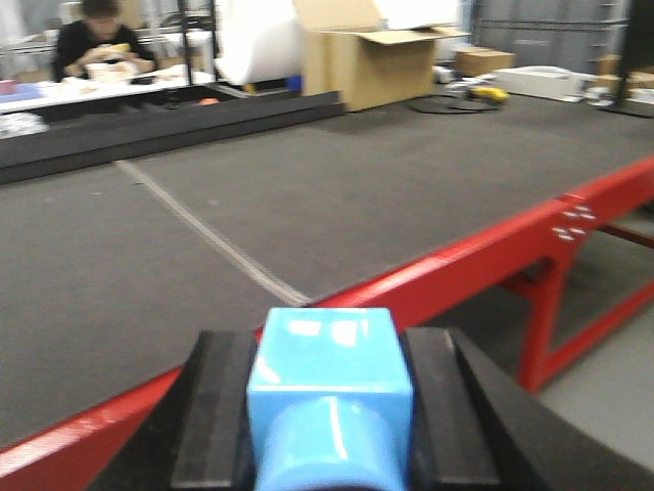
Checking: how far is the point at (353, 164) from the point at (234, 312), in cm? Roughly is fine. I get 66 cm.
What distance is the point at (234, 312) from the camera at, in cm? Roughly is fine. That's 68 cm.
Guess how far the point at (329, 184) is from the lens. Give it in cm. Roughly is fine. Depth: 112 cm.
distance the point at (329, 184) and the point at (277, 282)
Give it in cm. Roughly is fine. I'd say 42 cm.
